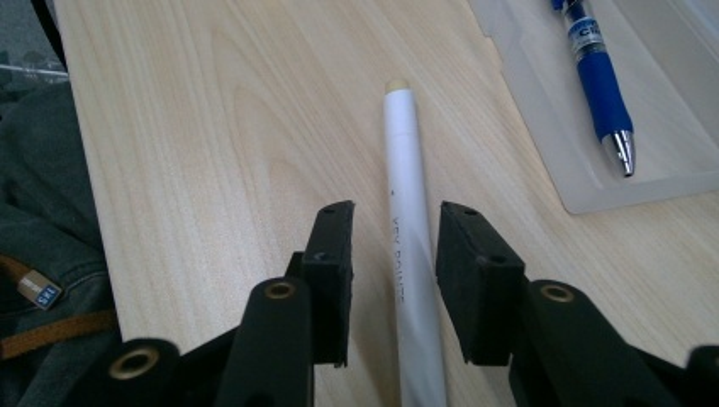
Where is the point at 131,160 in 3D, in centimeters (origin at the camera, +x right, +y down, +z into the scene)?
(-9.3, -1.8, 14.9)

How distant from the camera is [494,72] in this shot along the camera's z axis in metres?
0.16

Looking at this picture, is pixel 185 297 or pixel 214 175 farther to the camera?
pixel 214 175

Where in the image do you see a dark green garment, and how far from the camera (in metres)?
(41, 211), 0.240 metres

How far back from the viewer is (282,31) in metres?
0.18

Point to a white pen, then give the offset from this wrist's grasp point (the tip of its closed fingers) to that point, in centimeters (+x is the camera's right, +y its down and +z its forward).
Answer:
[404, 161], offset (0.7, -2.1, 2.0)

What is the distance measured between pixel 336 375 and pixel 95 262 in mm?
187

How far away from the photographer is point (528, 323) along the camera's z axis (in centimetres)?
6.4

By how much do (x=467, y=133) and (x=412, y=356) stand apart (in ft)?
0.29

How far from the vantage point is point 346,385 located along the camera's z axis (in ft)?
0.37

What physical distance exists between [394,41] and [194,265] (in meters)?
0.13

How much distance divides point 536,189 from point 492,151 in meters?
0.02

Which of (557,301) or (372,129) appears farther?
(372,129)

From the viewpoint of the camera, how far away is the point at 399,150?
135 millimetres

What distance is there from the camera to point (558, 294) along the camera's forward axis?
67 mm

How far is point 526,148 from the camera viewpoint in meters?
0.14

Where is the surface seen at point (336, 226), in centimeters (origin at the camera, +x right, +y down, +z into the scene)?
(-0.5, 0.5, 8.5)

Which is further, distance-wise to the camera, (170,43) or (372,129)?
(170,43)

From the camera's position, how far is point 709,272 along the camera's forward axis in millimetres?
122
